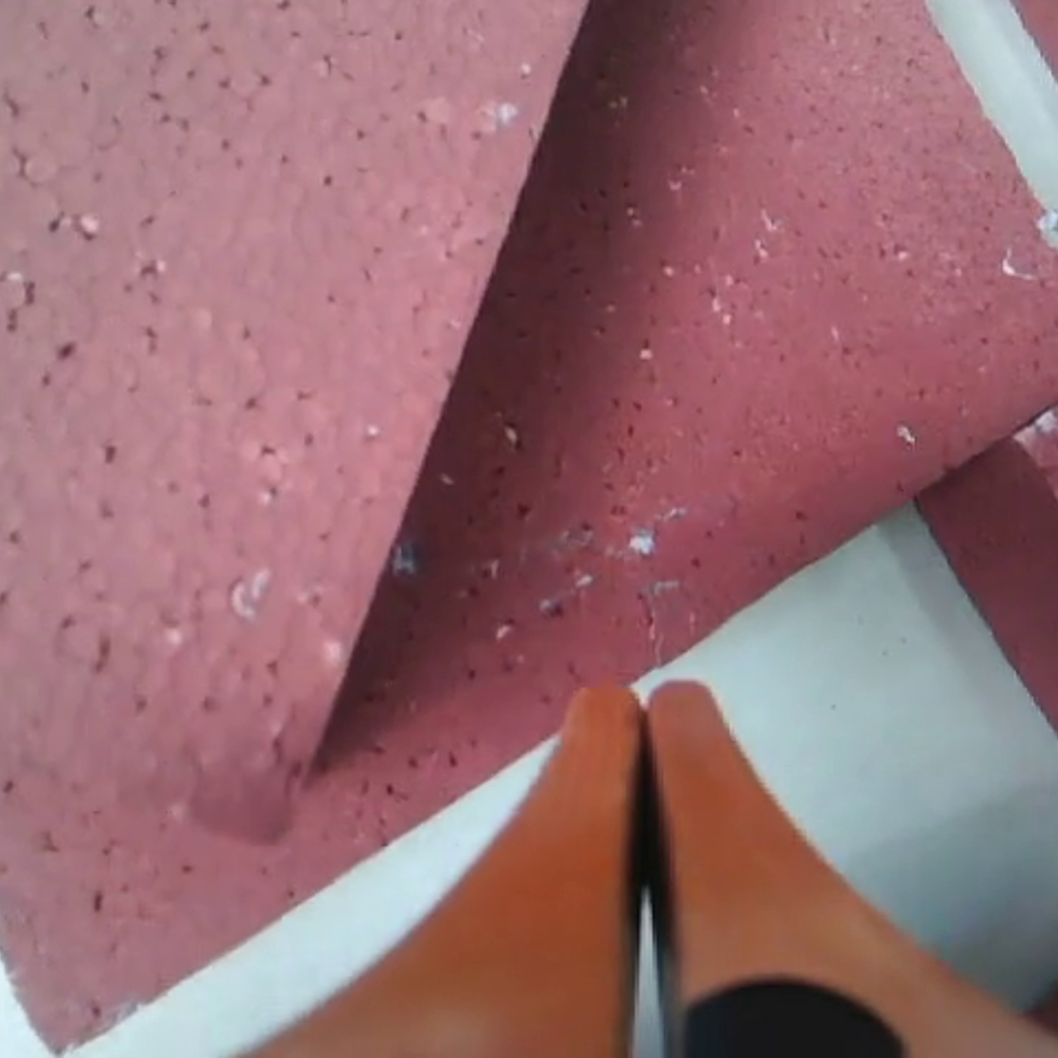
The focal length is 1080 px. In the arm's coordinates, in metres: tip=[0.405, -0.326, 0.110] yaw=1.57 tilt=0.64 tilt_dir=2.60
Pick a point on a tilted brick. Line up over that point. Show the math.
Tilted brick: at (170, 329)
Where the gripper would land: (501, 737)
Gap right in the image: about -0.053 m
Gap up in the image: about 0.054 m
Image right, in the arm's axes = (cos(yaw), sin(yaw)) = (cos(1.57), sin(1.57)) = (0.001, 1.000)
Image up, in the arm's axes = (-sin(yaw), cos(yaw)) = (-1.000, 0.001)
Move = gap right * image right + gap up * image up = -0.053 * (0.001, 1.000) + 0.054 * (-1.000, 0.001) = (-0.054, -0.053) m
Goal = tip + move = (0.405, -0.326) + (-0.054, -0.053) = (0.351, -0.379) m
Length of the move = sqrt((-0.054)^2 + (-0.053)^2) = 0.076 m
Lined up already (within 0.02 m)? 0.076 >= 0.02, so no
